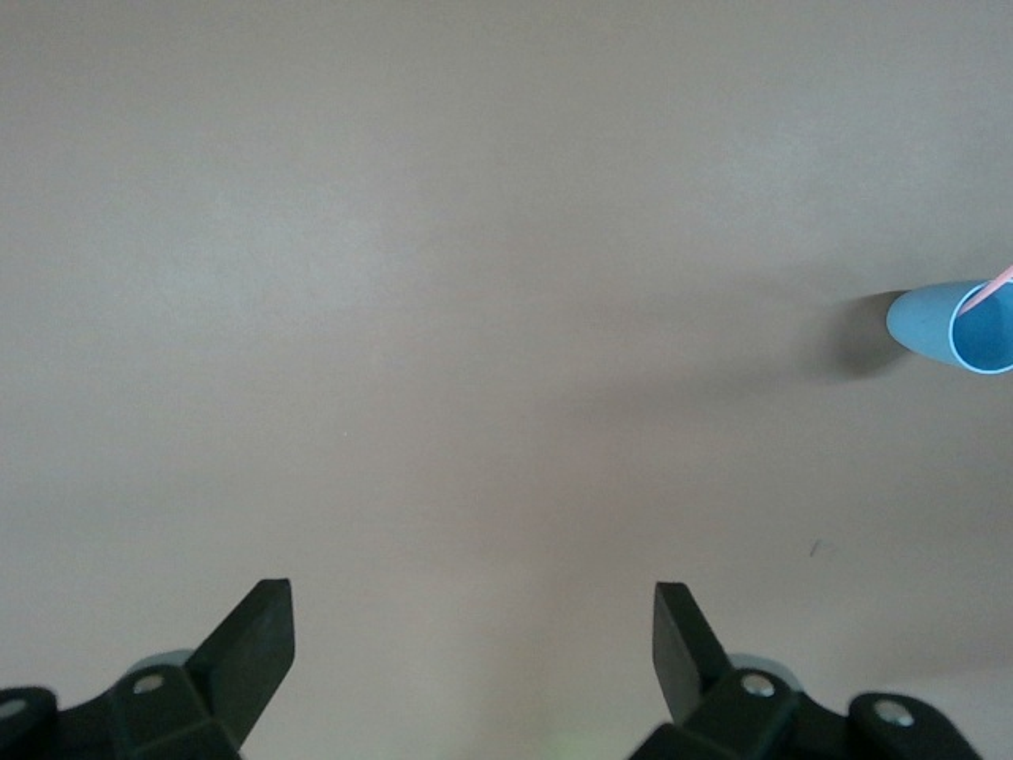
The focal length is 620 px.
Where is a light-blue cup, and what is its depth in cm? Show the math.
Location: (972, 341)
Opposite edges: (949, 284), (949, 363)
Apparent size = 363 - 284 = 79 px
Physical size ≈ 7.0 cm
Distance from the camera = focal length × physical size / apparent size = 620 × 7.0 / 79 = 54.9 cm
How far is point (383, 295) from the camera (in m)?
0.584
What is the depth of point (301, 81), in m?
0.549
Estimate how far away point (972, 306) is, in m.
0.525
